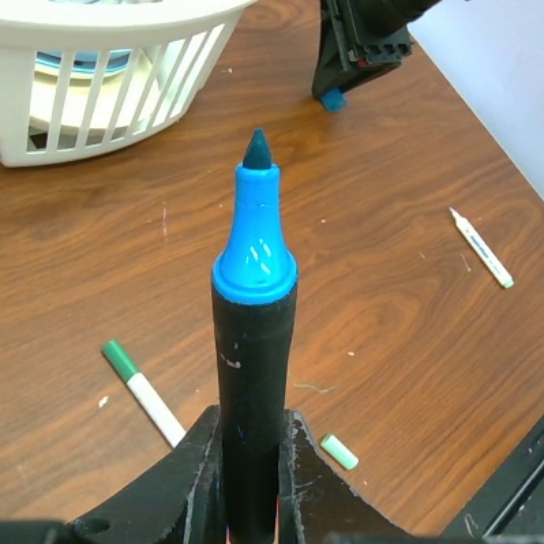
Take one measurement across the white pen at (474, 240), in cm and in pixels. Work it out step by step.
Real size ≈ 11.4 cm
Opposite edges: (449, 207), (510, 286)
Size in pixels = √((510 - 449)² + (286 - 207)²) = 100 px
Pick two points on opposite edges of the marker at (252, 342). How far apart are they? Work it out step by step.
Real size ≈ 1.4 cm
Opposite edges: (216, 342), (289, 342)
Size in pixels = 289 - 216 = 73 px
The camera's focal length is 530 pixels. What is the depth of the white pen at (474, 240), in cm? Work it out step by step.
Depth = focal length × real size / size in pixels = 530 × 11.4 / 100 = 60.4 cm
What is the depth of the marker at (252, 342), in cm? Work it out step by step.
Depth = focal length × real size / size in pixels = 530 × 1.4 / 73 = 10.2 cm
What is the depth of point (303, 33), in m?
0.645
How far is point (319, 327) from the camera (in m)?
0.464
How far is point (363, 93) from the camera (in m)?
0.644
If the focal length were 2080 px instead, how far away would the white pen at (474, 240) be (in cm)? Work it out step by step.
Depth = focal length × real size / size in pixels = 2080 × 11.4 / 100 = 237.1 cm
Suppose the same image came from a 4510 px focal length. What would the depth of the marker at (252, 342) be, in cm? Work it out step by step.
Depth = focal length × real size / size in pixels = 4510 × 1.4 / 73 = 86.5 cm
